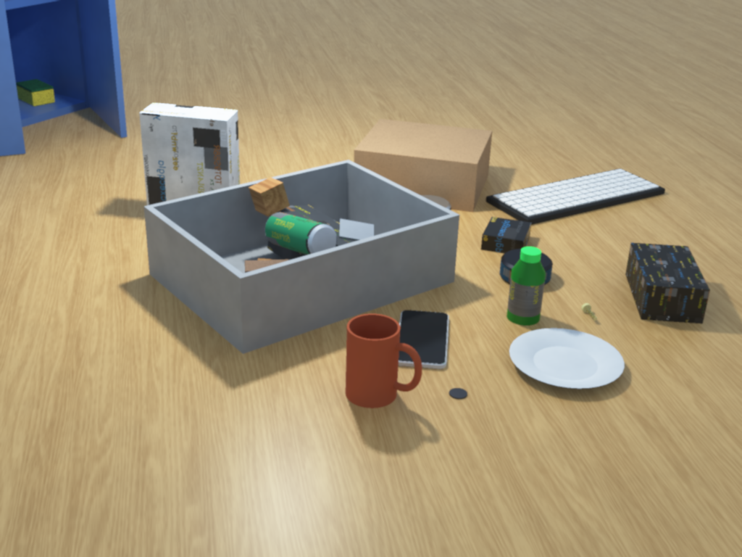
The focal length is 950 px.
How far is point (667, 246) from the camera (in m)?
1.567
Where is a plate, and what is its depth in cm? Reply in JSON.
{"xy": [567, 357], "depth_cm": 135.3}
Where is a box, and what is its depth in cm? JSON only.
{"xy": [429, 159], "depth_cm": 180.2}
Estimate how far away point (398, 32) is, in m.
3.187
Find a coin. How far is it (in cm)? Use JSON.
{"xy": [458, 393], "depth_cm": 126.7}
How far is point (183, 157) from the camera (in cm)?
168.7
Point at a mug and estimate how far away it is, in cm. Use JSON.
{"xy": [376, 361], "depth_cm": 120.2}
